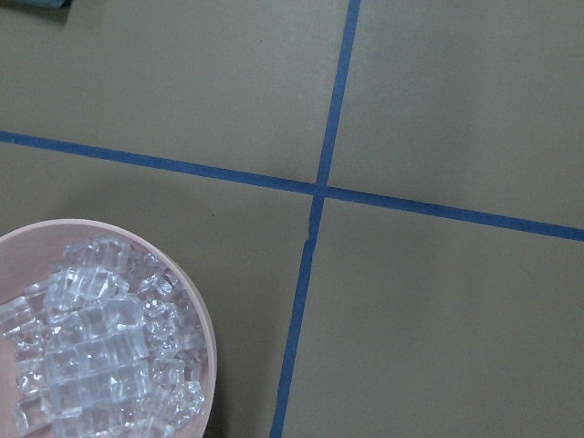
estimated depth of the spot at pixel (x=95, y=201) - 384 millimeters.
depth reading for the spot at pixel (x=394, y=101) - 371 millimeters.
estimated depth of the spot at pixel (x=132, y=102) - 388 millimeters.
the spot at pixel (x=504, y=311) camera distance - 352 millimeters.
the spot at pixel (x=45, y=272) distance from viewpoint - 340 millimeters.
